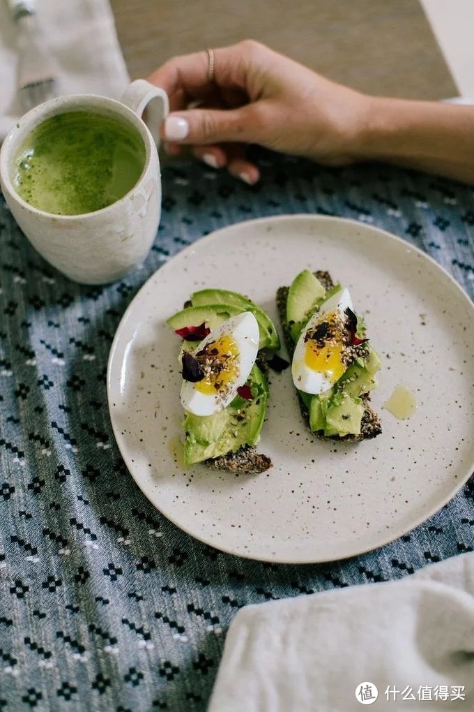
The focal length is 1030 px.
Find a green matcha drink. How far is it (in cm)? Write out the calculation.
Location: (79, 162)
Endpoints: (13, 181), (143, 145)
Size in the image = √((143 − 13)² + (181 − 145)²) = 135 px
Actual size ≈ 8.2 cm
Depth = focal length × actual size / size in the image = 1030 × 8.2 / 135 = 62.6 cm
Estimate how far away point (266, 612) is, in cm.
58.5
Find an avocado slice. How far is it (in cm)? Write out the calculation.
Location: (212, 318)
Endpoints: (173, 314), (265, 331)
Size in the image = √((265 − 173)² + (331 − 314)²) = 94 px
Actual size ≈ 5.8 cm
Depth = focal length × actual size / size in the image = 1030 × 5.8 / 94 = 63.6 cm
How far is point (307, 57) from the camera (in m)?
0.737
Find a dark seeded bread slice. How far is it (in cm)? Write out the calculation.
Location: (369, 414)
Endpoints: (286, 287), (359, 438)
Size in the image = √((359 − 286)² + (438 − 287)²) = 168 px
Actual size ≈ 10.1 cm
Depth = focal length × actual size / size in the image = 1030 × 10.1 / 168 = 61.9 cm
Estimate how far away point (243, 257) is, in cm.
67.4
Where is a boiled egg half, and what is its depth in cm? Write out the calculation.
Location: (322, 347)
Endpoints: (307, 392), (341, 289)
Size in the image = √((341 − 307)² + (392 − 289)²) = 108 px
Actual size ≈ 6.4 cm
Depth = focal length × actual size / size in the image = 1030 × 6.4 / 108 = 61.0 cm
